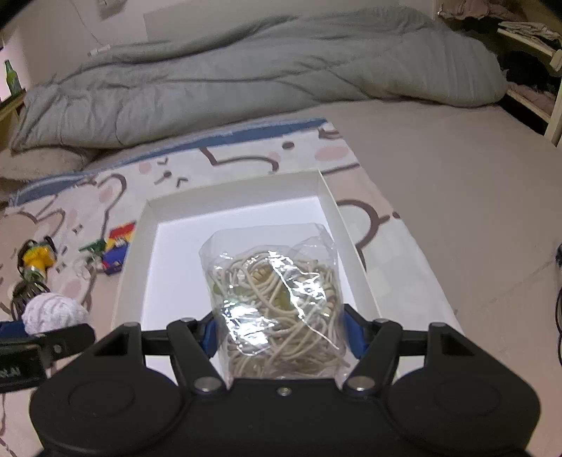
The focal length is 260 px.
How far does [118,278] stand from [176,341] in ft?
1.096

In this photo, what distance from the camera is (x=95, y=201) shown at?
43.9 cm

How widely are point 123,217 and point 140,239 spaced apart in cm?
13.1

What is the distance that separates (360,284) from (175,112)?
62.1cm

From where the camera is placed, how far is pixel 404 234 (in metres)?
0.309

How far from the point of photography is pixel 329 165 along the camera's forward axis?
43.1 cm

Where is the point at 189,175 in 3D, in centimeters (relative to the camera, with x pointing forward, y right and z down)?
(45.6, -18.2, -12.6)

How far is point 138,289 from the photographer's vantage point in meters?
0.295

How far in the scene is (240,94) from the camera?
59.7 cm

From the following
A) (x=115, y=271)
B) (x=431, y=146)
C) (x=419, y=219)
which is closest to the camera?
(x=115, y=271)

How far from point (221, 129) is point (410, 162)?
0.456m

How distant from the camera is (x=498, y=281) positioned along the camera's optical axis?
0.283m

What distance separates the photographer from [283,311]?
0.113 m

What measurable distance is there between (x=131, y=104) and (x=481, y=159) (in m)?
0.927

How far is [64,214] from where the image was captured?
1.413 feet

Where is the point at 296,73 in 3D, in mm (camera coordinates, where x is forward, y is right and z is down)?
(600, 26, -460)

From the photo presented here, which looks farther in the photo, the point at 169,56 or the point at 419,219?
the point at 169,56

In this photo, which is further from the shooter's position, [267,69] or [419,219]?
[267,69]

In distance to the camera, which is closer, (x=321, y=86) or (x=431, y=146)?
(x=431, y=146)

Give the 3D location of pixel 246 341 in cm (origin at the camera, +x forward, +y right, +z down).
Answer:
(10.7, -1.8, 4.3)

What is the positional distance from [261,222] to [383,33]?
0.930 m

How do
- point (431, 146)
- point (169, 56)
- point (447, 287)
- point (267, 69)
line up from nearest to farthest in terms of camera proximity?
point (447, 287)
point (431, 146)
point (267, 69)
point (169, 56)

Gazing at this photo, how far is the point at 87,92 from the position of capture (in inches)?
20.90
